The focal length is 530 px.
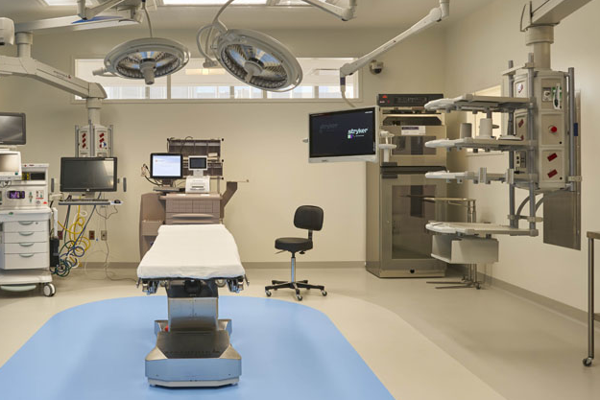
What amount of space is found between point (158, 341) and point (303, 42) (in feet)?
16.7

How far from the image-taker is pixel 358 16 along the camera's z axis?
7.04 m

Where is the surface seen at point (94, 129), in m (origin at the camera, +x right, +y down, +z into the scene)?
(-2.57, -0.89, 6.33)

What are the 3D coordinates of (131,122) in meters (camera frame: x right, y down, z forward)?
(-2.35, -1.09, 7.13)

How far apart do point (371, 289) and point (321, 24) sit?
3.52 m

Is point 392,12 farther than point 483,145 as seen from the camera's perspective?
Yes

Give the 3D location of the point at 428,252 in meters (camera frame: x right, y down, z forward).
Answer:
(1.60, 0.66, 7.33)

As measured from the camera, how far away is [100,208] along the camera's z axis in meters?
7.15

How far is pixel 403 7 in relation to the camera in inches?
262

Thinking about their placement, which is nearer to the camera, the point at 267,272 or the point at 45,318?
the point at 45,318

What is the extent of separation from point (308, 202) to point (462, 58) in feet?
9.00

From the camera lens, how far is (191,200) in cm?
638

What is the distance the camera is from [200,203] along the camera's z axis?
639 cm

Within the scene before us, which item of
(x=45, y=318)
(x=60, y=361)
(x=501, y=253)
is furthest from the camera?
(x=501, y=253)

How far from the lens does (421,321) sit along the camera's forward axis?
5.16 meters

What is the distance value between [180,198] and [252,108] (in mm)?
1809

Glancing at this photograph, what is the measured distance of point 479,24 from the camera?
22.6 feet

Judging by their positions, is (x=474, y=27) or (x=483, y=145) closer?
(x=483, y=145)

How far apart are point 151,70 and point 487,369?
3.57 meters

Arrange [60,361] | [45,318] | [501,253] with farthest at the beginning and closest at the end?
[501,253] → [45,318] → [60,361]

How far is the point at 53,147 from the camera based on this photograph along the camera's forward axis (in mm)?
7001

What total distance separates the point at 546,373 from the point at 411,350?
0.87 meters

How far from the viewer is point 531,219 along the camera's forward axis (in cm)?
437
